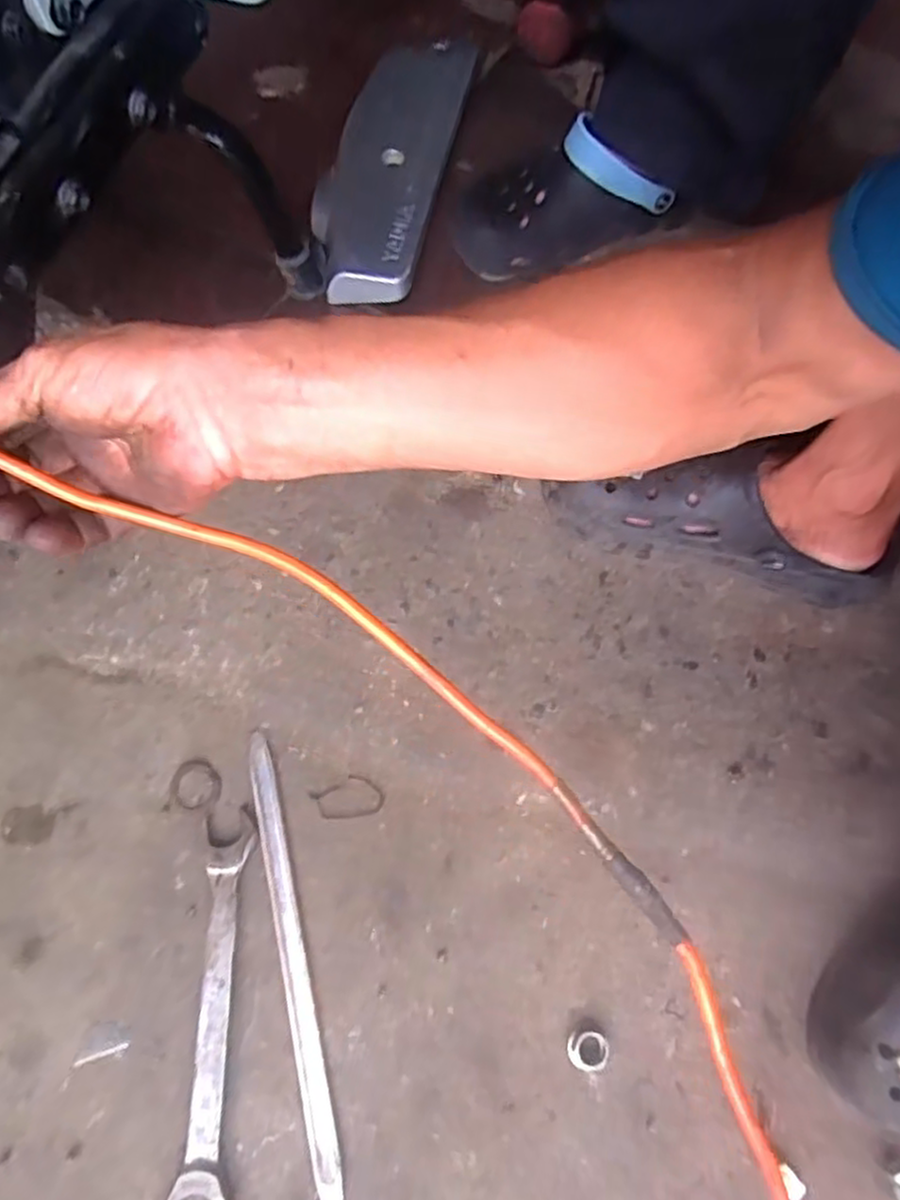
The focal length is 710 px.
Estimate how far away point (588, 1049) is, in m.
0.46
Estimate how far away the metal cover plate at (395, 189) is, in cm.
64.7
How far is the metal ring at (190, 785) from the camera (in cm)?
52.3
